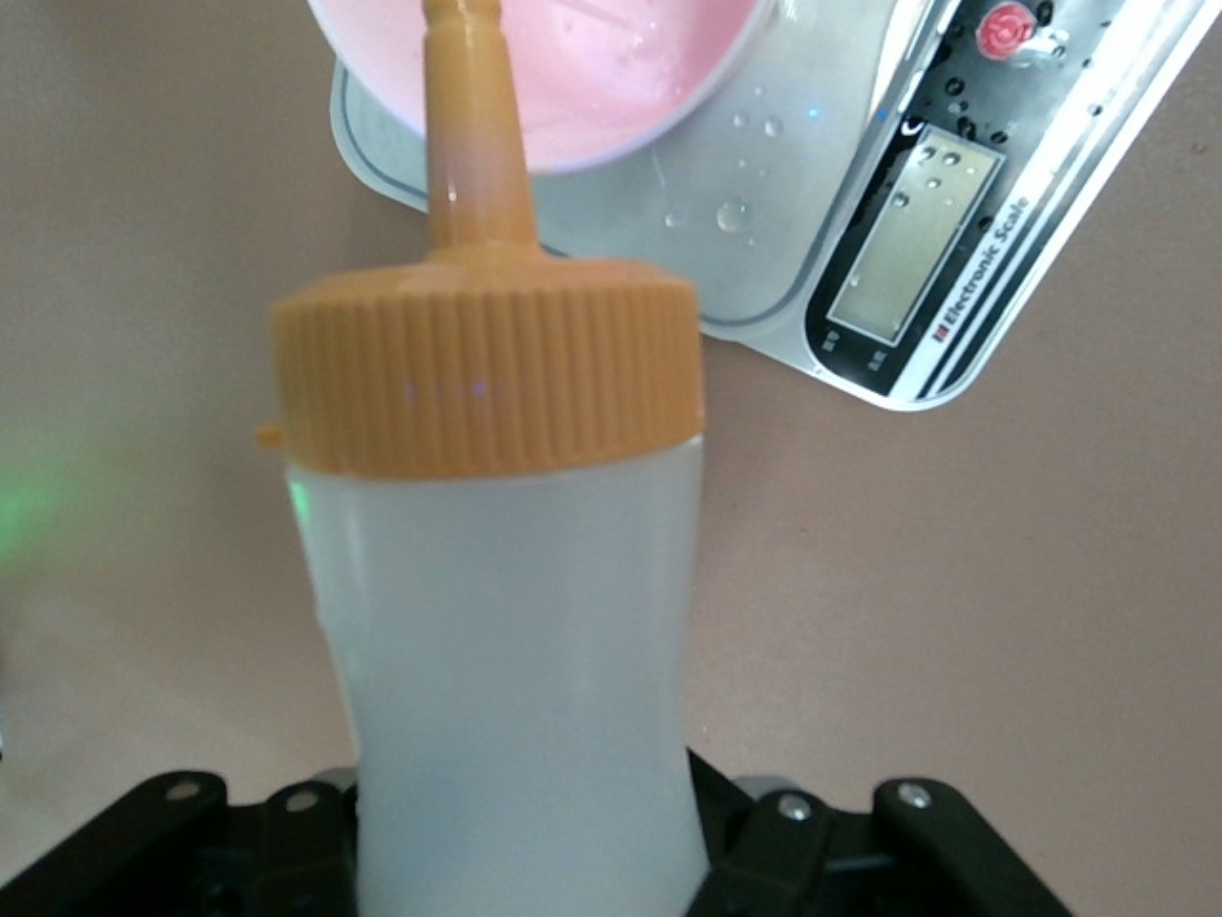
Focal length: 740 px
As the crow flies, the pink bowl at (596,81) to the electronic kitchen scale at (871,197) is 78 millimeters.
